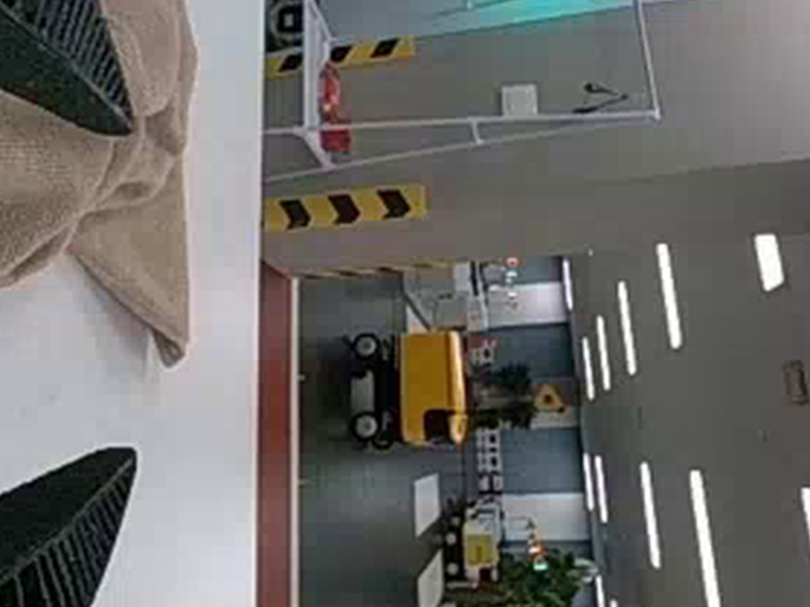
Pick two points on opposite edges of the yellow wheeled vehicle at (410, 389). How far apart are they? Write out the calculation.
Physical span ≈ 70.9 cm
Edges: (410, 335), (410, 442)
Span in the image = 442 - 335 = 107 px
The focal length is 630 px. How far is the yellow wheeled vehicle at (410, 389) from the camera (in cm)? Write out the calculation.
Distance = focal length · physical span / span in the image = 630 · 70.9 / 107 = 417.4 cm
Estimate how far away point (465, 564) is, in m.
8.32
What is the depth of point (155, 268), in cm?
41.7
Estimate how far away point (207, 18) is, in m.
0.59
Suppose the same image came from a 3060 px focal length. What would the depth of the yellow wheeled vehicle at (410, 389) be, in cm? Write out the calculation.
Distance = focal length · physical span / span in the image = 3060 · 70.9 / 107 = 2027.6 cm
